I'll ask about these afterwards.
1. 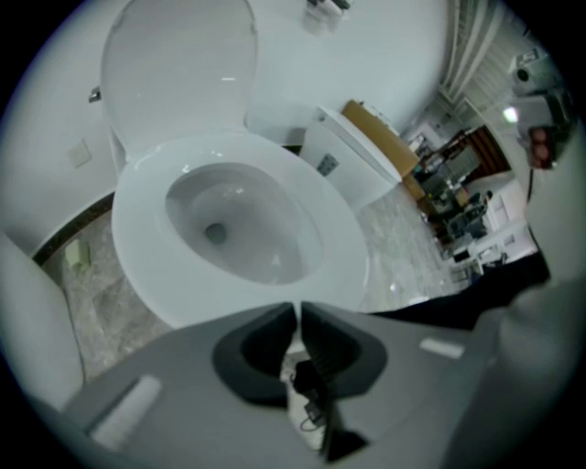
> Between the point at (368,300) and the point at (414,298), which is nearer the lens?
the point at (368,300)
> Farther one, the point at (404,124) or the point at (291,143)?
the point at (404,124)
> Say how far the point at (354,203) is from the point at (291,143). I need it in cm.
71.6 cm
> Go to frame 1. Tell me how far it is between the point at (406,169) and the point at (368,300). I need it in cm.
105.6 cm
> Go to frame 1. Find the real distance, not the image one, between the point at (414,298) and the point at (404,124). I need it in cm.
379.6 cm
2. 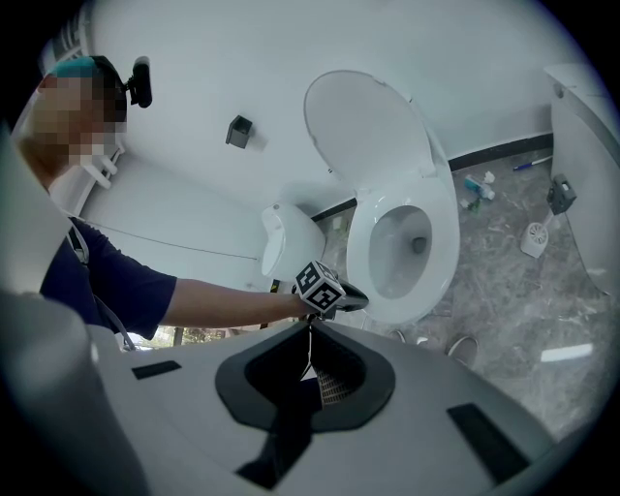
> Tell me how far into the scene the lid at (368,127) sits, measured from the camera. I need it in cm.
35.3 cm
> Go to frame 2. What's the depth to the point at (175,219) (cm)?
124.0 cm
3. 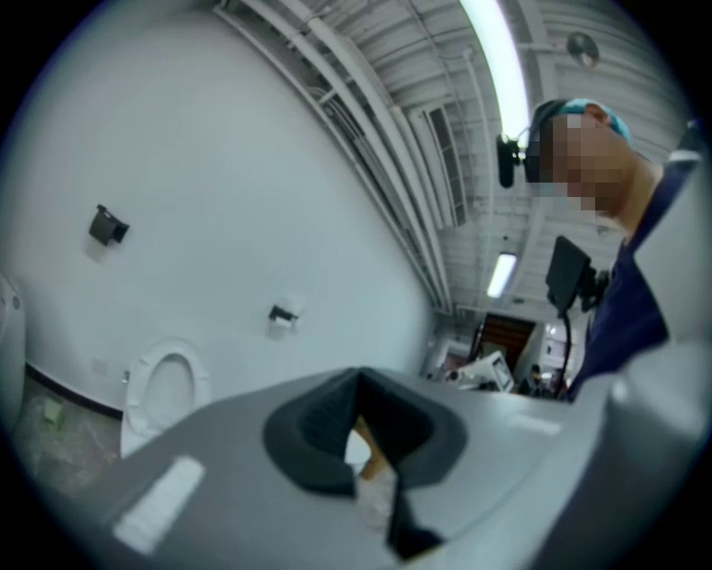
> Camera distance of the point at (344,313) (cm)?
157.5 cm
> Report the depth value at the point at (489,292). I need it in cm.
225.9 cm
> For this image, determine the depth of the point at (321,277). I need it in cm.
131.8 cm
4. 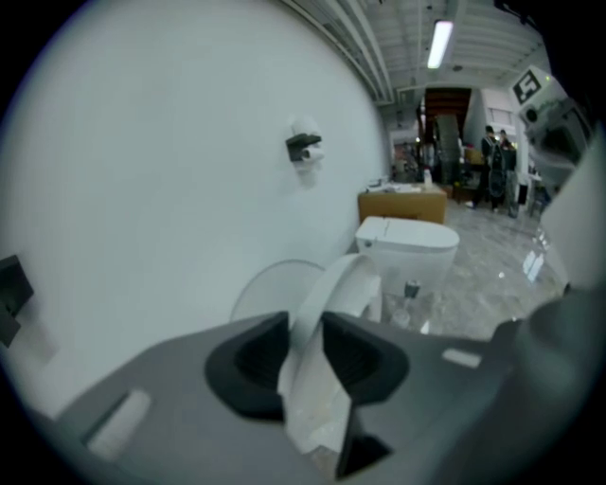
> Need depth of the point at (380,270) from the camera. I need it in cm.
89.5 cm
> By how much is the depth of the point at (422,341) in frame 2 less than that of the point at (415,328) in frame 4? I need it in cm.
18.3 cm
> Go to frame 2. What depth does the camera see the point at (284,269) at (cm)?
114.5 cm
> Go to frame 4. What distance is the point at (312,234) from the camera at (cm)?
76.2 cm
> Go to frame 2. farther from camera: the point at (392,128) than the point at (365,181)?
nope
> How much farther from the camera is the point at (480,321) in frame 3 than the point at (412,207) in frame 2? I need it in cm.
328.2 cm
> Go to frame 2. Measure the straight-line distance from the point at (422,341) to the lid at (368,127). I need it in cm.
86.5 cm
